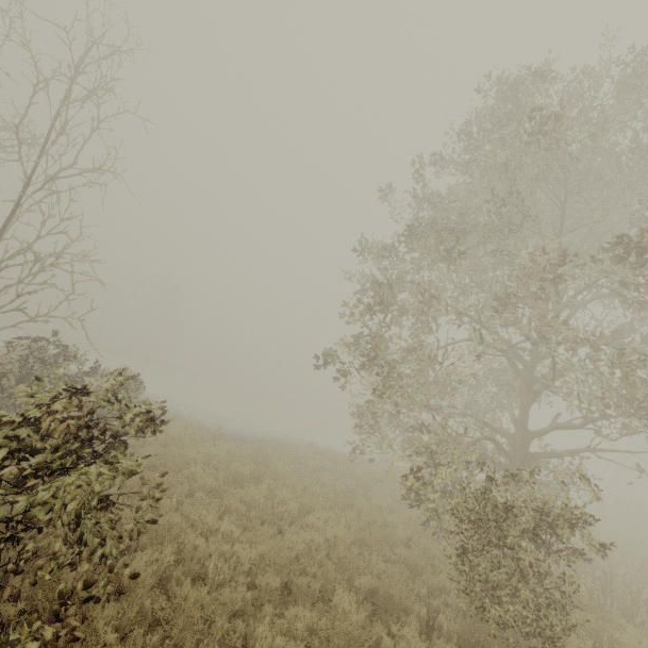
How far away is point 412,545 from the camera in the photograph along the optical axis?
8479mm

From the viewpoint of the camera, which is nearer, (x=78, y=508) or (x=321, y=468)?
(x=78, y=508)

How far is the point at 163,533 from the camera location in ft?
19.4

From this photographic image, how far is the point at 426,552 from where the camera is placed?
821 cm

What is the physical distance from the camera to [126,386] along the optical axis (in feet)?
34.0

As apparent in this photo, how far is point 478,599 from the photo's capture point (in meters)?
5.38

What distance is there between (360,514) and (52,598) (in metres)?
7.63

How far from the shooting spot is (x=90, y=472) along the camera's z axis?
3.64m

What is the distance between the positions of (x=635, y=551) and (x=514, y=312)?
42.9 ft

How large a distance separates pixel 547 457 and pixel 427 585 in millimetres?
5681

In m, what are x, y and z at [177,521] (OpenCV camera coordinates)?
(-2.65, 3.57, 6.07)

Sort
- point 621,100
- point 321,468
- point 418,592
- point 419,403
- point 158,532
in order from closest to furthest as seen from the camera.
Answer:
point 158,532
point 418,592
point 419,403
point 621,100
point 321,468

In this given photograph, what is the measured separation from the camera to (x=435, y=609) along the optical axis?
20.4 ft

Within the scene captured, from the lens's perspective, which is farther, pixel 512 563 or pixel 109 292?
pixel 109 292

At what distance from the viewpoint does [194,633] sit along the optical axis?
4.18 meters

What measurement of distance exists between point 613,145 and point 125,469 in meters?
13.8

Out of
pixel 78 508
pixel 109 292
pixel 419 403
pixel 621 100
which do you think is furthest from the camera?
pixel 109 292

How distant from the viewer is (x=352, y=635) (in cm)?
436

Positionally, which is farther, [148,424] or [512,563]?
[512,563]
